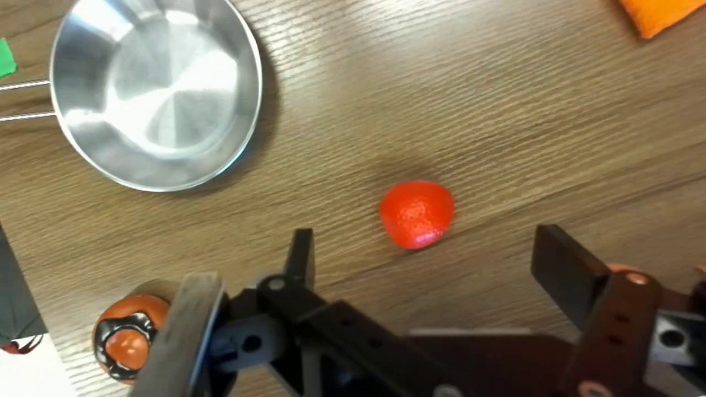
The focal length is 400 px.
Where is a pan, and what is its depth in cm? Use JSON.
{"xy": [171, 100], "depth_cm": 28.4}
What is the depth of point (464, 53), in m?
0.271
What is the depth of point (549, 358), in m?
0.089
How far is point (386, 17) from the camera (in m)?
0.271
